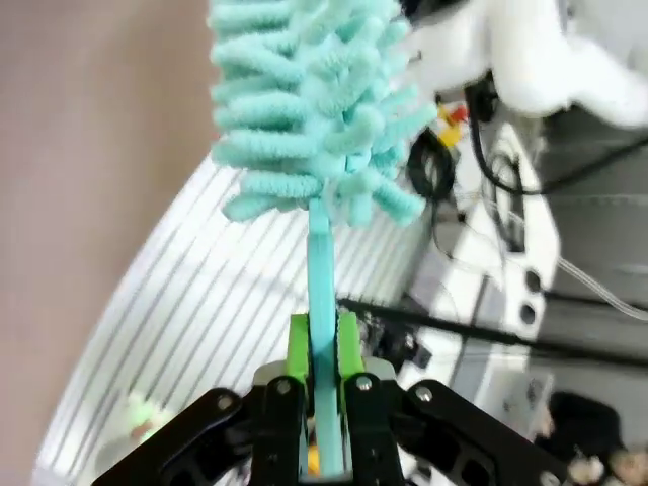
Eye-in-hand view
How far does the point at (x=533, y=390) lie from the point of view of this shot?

27.8 inches from the camera.

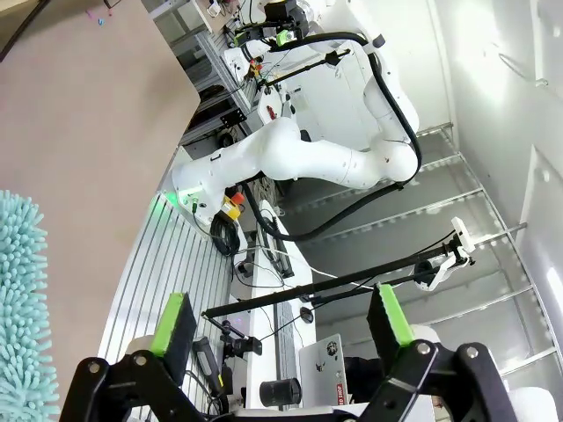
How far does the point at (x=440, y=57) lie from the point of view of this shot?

120.3 inches from the camera.

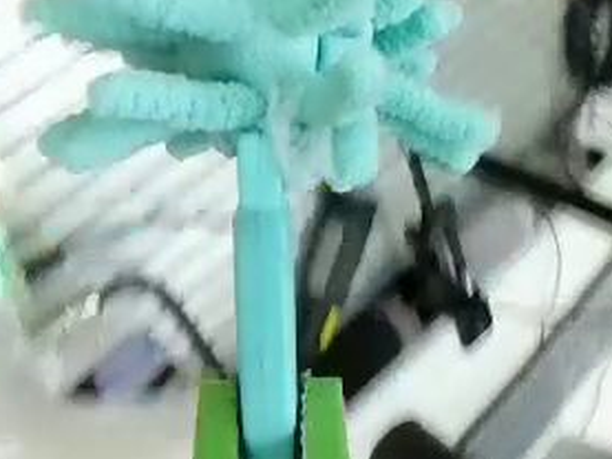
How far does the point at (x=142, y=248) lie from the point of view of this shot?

25.9 inches from the camera.

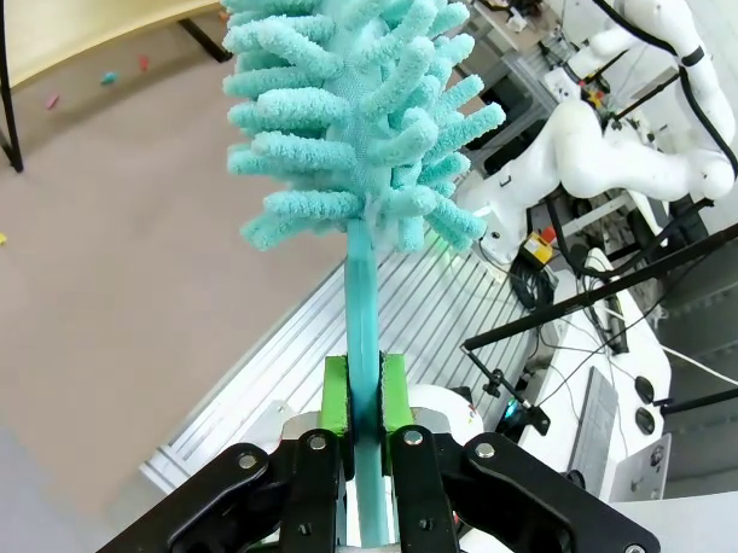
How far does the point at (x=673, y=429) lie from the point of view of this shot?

89.7 inches from the camera.

